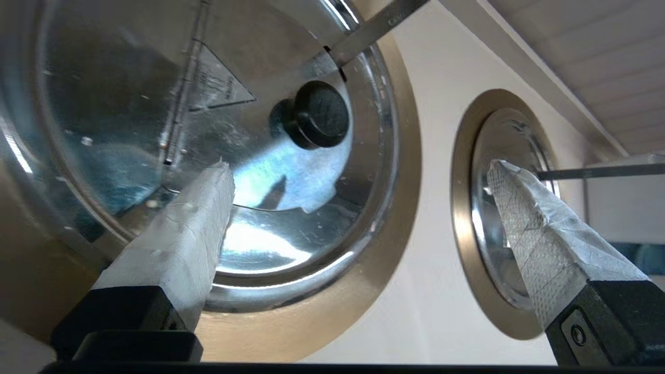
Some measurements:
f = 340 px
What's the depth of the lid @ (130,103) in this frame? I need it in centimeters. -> 16.9 centimeters
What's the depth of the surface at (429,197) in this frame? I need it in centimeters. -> 31.7 centimeters
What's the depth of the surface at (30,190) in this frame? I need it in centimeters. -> 13.6 centimeters
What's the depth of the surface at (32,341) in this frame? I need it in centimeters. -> 13.0 centimeters
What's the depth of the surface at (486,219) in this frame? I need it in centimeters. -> 35.8 centimeters
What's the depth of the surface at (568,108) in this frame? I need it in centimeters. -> 56.8 centimeters
